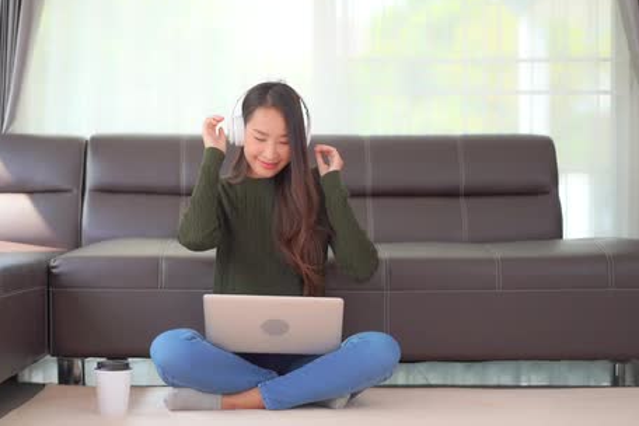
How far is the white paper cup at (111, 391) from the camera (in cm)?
281.1
